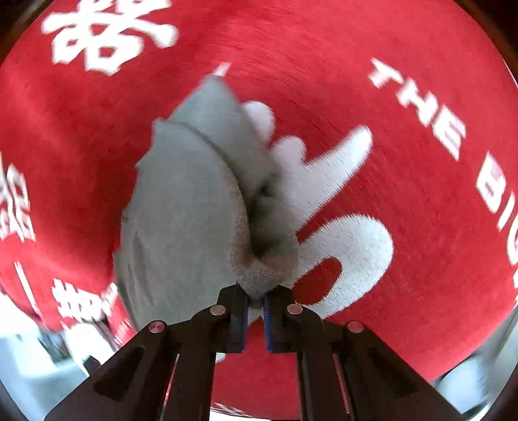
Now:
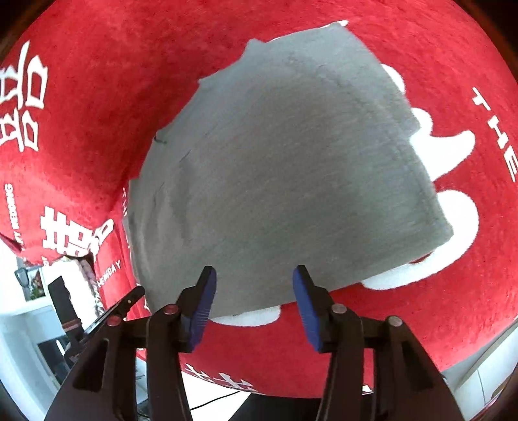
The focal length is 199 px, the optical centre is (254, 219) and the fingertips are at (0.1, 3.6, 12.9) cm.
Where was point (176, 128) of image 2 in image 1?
[132, 206]
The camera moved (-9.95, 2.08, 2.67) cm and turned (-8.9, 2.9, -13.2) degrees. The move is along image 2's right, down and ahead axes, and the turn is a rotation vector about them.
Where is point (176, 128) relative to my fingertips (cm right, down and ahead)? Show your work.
Match in image 1: (132, 206)
Lens distortion: too large to triangulate
Depth ≈ 26.8 cm
Right of the camera ≈ -12.1 cm
Down from the camera ≈ -14.1 cm
Offset = (right, down, depth) − fingertips = (-12.1, -14.1, 26.8) − (0.1, 3.6, 12.9) = (-12.2, -17.7, 13.9) cm
Between the fingers? no
